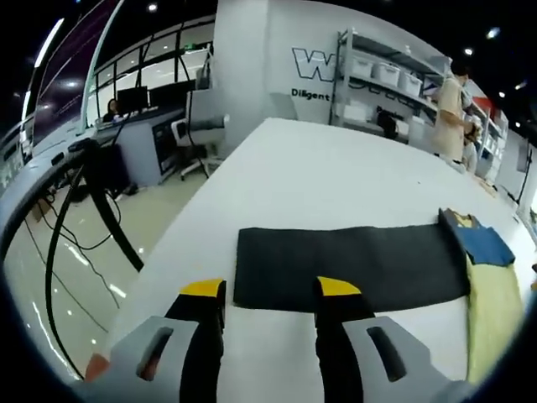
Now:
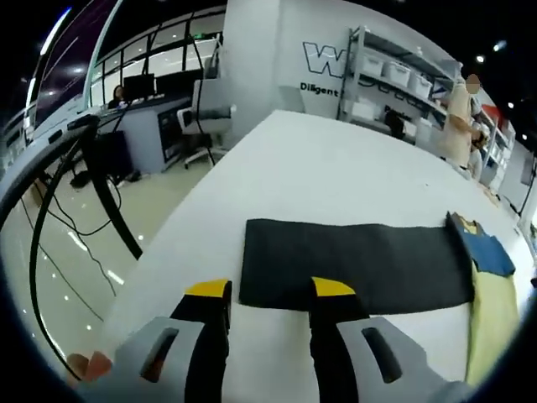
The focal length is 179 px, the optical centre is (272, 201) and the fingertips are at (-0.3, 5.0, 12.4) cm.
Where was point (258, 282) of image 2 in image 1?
[250, 287]
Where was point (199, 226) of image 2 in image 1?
[195, 236]
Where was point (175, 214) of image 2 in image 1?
[173, 226]
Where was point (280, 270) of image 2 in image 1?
[273, 275]
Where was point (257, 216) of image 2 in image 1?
[249, 225]
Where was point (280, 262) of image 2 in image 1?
[273, 267]
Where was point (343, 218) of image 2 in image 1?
[334, 222]
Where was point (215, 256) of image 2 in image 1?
[211, 264]
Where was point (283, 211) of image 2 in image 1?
[274, 219]
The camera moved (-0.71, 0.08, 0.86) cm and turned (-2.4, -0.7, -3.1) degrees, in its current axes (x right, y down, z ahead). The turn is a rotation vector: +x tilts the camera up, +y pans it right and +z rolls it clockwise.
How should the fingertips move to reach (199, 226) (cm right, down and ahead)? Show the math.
Match in image 1: (195, 236)
Lens distortion: small
Without the rotation = (195, 236) rotated by (2.4, 0.7, 3.1) degrees = (197, 224)
Shift in x = 197 − 199 = -2 px, too small to triangulate
Estimated depth ≈ 17.7 cm
Right of the camera ≈ -7.8 cm
Down from the camera ≈ 2.6 cm
From the fingertips = (right, down, depth) − fingertips = (-7.8, 2.6, 17.7) − (-0.3, 5.0, 12.4) = (-7.5, -2.4, 5.3) cm
Would the fingertips close on that exact spot? no
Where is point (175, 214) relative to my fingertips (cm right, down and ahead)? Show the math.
Match in image 1: (173, 226)
Lens distortion: too large to triangulate
Estimated depth ≈ 18.6 cm
Right of the camera ≈ -11.3 cm
Down from the camera ≈ 1.5 cm
From the fingertips = (right, down, depth) − fingertips = (-11.3, 1.5, 18.6) − (-0.3, 5.0, 12.4) = (-11.0, -3.5, 6.2) cm
Would the fingertips close on that exact spot? no
